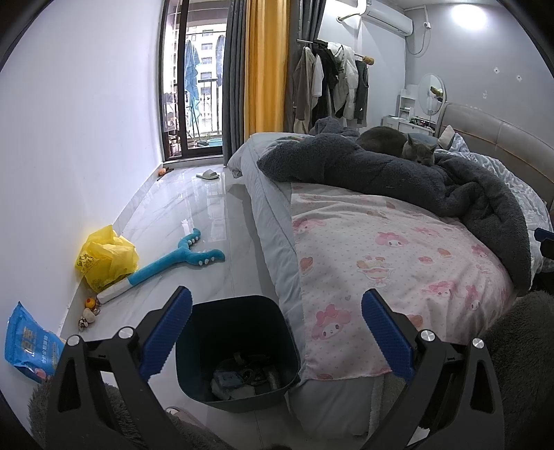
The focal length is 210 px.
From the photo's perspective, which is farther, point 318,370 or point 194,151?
point 194,151

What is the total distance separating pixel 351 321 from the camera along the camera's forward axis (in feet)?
0.813

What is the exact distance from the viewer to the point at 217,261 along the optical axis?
0.938 meters

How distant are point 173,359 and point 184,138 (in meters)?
2.261

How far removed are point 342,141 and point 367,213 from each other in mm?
222

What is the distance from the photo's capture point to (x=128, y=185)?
1.239 meters

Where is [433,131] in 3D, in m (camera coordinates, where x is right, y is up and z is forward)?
(1.685, 1.041, 1.621)

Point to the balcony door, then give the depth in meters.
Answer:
(194,93), 2.549 meters

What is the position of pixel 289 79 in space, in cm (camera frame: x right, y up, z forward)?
(14.3, 146.4, 170.9)

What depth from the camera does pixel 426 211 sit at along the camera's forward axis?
48.0 cm

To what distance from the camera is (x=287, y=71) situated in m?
1.676

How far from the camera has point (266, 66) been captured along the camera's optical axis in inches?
63.31

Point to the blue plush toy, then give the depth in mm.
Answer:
(173,261), 886 mm

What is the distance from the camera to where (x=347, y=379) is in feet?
0.712

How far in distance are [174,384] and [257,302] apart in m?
0.407

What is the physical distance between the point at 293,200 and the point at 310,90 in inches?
67.15

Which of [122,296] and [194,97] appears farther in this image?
[194,97]

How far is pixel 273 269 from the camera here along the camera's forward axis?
1.865 ft

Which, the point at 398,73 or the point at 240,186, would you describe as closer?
the point at 240,186
